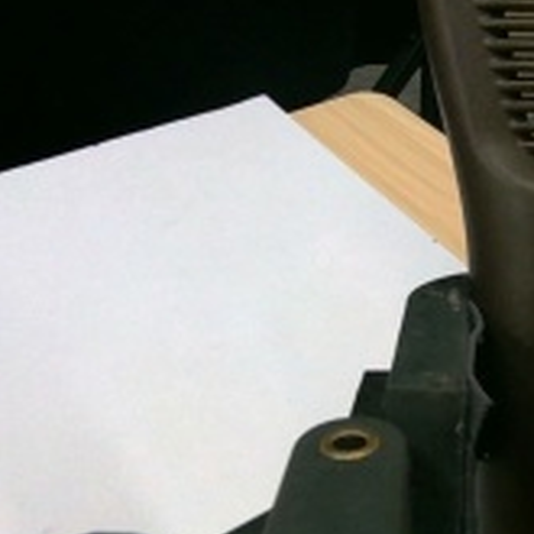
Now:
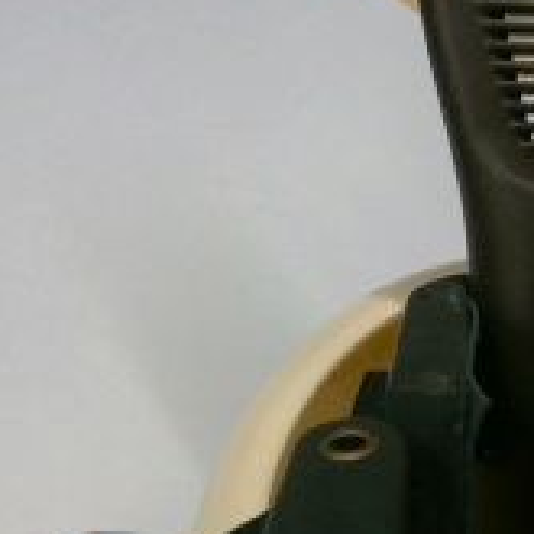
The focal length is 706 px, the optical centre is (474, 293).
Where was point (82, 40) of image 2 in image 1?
[140, 251]
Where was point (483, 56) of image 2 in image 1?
moved
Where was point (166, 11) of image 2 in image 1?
[211, 224]
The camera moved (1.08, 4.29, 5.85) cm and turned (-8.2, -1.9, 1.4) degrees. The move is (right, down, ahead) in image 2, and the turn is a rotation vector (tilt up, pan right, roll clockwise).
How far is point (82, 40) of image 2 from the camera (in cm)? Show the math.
Match in image 1: (140, 251)
Lens distortion: small
With the camera's turn undone = (140, 251) rotated by (8.2, 1.9, -1.4) degrees = (160, 157)
Parallax in y = 157 - 40 = 117 px
Pixels from centre = 157 - 293 = -136 px
Depth = (focal length · move down - pixels from centre · move ahead) / parallax = (706 · 4.29 - (-136) · 5.85) / 117 = (3028.74 - (-795.6)) / 117 = 3824.34 / 117 = 32.7 cm
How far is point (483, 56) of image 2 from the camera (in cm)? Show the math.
Match in image 1: it moved, so can't triangulate
Depth by eye ≈ 8.0 cm
